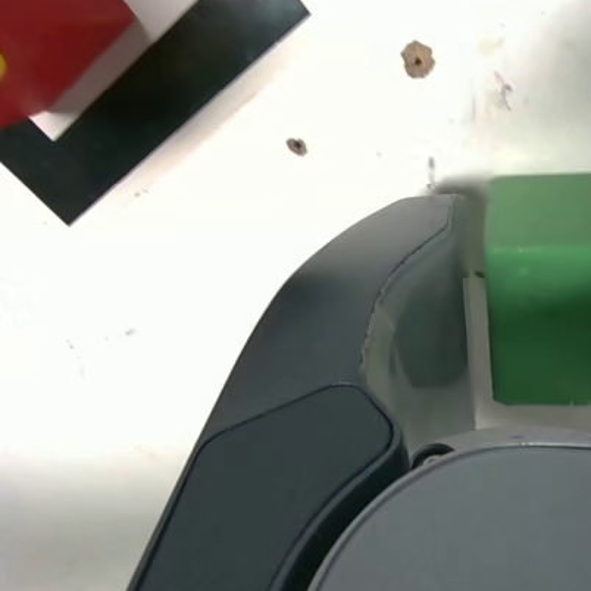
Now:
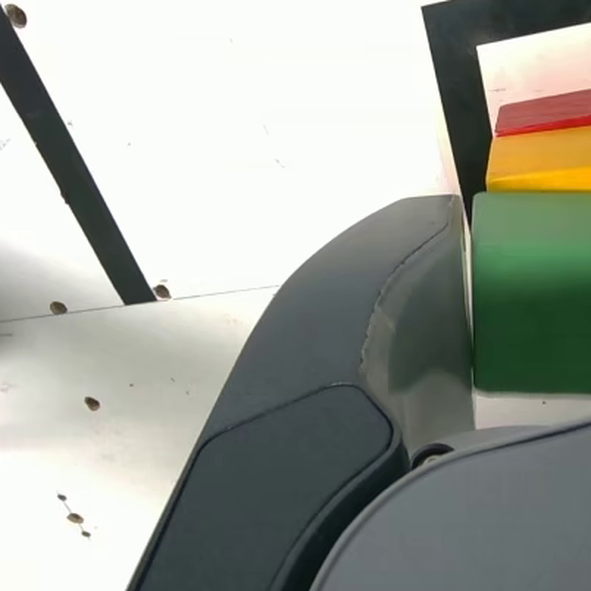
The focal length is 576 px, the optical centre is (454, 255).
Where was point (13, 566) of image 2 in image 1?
out of view
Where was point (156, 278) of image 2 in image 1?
out of view
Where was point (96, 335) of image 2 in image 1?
out of view
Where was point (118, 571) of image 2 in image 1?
out of view
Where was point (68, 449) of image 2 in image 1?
out of view
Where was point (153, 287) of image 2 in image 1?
out of view
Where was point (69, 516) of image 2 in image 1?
out of view
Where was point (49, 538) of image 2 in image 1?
out of view
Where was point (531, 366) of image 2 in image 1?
moved
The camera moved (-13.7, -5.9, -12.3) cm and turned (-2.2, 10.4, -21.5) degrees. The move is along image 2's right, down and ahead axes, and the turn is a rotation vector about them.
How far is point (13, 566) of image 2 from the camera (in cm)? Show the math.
Match in image 1: out of view, so can't triangulate
Estimated depth ~ 42.9 cm
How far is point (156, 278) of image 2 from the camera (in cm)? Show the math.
Match in image 1: out of view, so can't triangulate
Estimated depth ~ 29.1 cm
